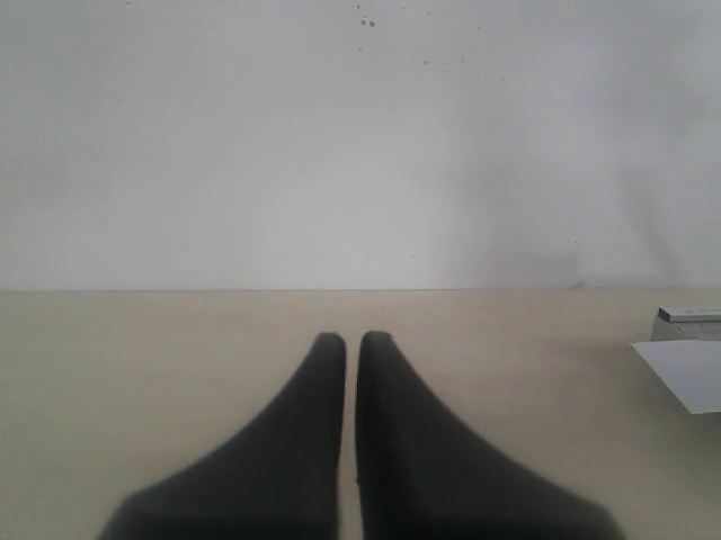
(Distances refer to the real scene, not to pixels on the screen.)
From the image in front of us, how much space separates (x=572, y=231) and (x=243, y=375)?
1.435 feet

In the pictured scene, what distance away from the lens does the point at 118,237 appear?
0.669 meters

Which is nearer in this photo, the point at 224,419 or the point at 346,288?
the point at 224,419

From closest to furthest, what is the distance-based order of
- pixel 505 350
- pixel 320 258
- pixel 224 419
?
pixel 224 419, pixel 505 350, pixel 320 258

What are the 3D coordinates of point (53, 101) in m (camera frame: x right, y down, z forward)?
(-0.331, -0.156, 0.609)

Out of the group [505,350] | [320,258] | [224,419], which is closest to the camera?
[224,419]

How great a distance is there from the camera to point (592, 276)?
723 mm

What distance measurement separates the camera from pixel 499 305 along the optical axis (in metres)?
0.679

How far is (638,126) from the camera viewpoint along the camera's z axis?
654mm

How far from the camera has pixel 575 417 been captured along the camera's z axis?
1.556 ft

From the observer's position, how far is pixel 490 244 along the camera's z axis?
2.291ft

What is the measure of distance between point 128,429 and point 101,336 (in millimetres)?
170

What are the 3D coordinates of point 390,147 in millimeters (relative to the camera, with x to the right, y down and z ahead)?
(37, -113, 647)

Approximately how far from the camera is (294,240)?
2.238 feet

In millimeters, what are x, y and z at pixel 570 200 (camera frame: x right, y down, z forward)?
(260, -54, 683)

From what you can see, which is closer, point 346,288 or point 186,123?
point 186,123

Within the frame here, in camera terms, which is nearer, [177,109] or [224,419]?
[224,419]

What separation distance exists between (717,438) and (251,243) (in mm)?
504

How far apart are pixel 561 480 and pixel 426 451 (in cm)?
39.1

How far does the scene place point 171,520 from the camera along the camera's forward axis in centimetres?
5.0

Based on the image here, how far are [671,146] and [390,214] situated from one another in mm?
342

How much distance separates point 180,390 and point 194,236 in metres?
0.226

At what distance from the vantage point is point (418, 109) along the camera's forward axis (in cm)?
63.3
